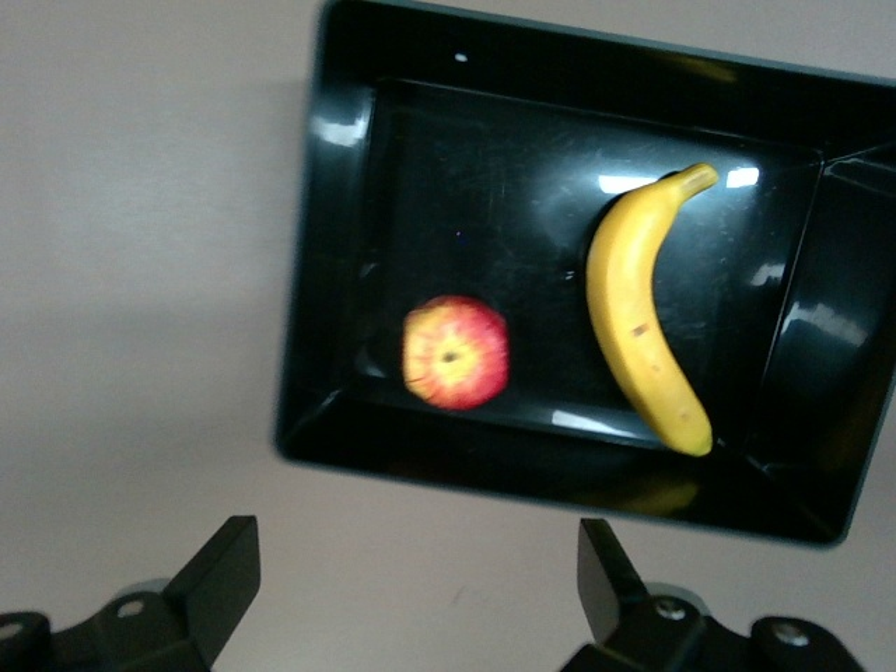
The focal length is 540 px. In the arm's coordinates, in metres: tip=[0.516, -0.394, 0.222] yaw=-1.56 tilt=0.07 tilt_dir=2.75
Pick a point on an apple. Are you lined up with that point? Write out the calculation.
Apple: pixel (454, 350)
Where the gripper would land: (443, 404)
Offset right in the image ≈ 0.006 m
Offset up in the image ≈ 0.033 m
Image right, in the arm's axes = (cos(yaw), sin(yaw)) = (cos(-1.56), sin(-1.56)) = (0.011, -1.000)
Image up, in the arm's axes = (-sin(yaw), cos(yaw)) = (1.000, 0.011)
Move = offset right × image right + offset up × image up = 0.006 × (0.011, -1.000) + 0.033 × (1.000, 0.011) = (0.033, -0.006) m
Target = tip + move = (0.516, -0.394) + (0.033, -0.006) = (0.549, -0.400) m
Length of the move = √(0.033² + (-0.006)²) = 0.034 m
Lined up (within 0.02 m)? 0.034 ≥ 0.02, so no
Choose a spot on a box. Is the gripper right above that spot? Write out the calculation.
Box: pixel (328, 254)
Where the gripper would land: (443, 404)
Offset right in the image ≈ -0.067 m
Offset up in the image ≈ 0.089 m
Image right, in the arm's axes = (cos(yaw), sin(yaw)) = (cos(-1.56), sin(-1.56)) = (0.011, -1.000)
Image up, in the arm's axes = (-sin(yaw), cos(yaw)) = (1.000, 0.011)
Move = offset right × image right + offset up × image up = -0.067 × (0.011, -1.000) + 0.089 × (1.000, 0.011) = (0.088, 0.068) m
Target = tip + move = (0.516, -0.394) + (0.088, 0.068) = (0.604, -0.326) m
Length of the move = √(0.088² + 0.068²) = 0.111 m
Lined up (within 0.02 m)? 0.111 ≥ 0.02, so no
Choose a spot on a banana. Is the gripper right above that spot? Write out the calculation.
Banana: pixel (639, 329)
Where the gripper would land: (443, 404)
Offset right in the image ≈ 0.120 m
Offset up in the image ≈ 0.041 m
Image right, in the arm's axes = (cos(yaw), sin(yaw)) = (cos(-1.56), sin(-1.56)) = (0.011, -1.000)
Image up, in the arm's axes = (-sin(yaw), cos(yaw)) = (1.000, 0.011)
Move = offset right × image right + offset up × image up = 0.120 × (0.011, -1.000) + 0.041 × (1.000, 0.011) = (0.042, -0.120) m
Target = tip + move = (0.516, -0.394) + (0.042, -0.120) = (0.558, -0.514) m
Length of the move = √(0.042² + (-0.120)²) = 0.127 m
Lined up (within 0.02 m)? 0.127 ≥ 0.02, so no
